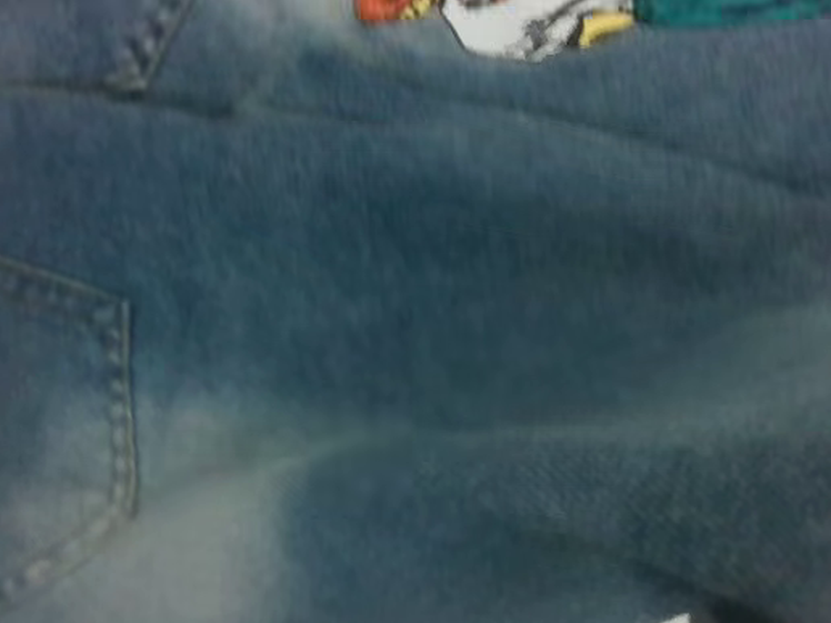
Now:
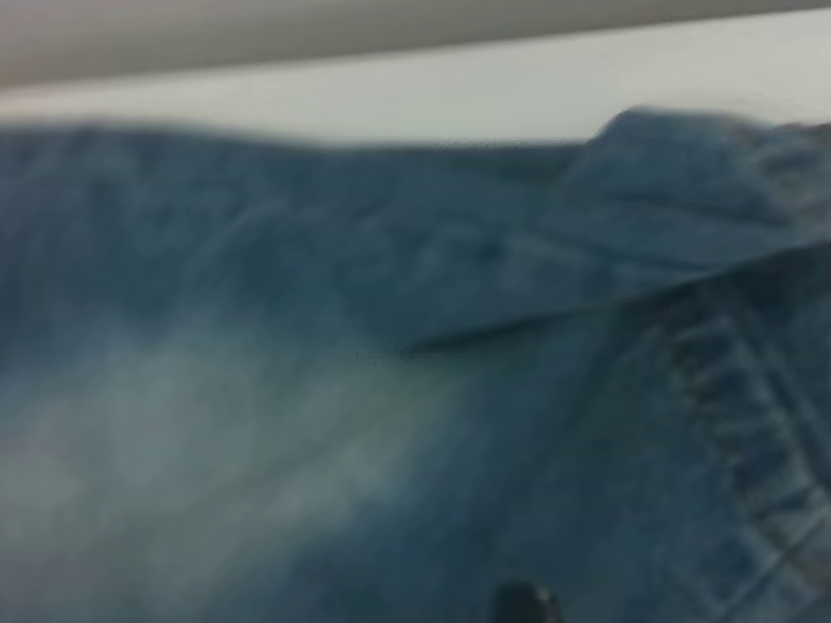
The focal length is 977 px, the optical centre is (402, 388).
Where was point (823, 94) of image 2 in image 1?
out of view
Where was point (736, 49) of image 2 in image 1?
out of view
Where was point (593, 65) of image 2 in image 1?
out of view
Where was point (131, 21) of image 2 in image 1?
out of view
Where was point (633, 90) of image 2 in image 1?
out of view
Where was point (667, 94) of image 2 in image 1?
out of view
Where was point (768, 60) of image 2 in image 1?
out of view
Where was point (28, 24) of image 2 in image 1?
out of view
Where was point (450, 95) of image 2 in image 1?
out of view
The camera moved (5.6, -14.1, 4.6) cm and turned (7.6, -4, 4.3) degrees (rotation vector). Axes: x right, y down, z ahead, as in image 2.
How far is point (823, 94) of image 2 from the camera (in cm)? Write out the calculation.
In image 1: out of view, so can't triangulate
Depth ~ 28.1 cm
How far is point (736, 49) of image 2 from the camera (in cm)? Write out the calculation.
In image 1: out of view, so can't triangulate
Depth ~ 29.4 cm
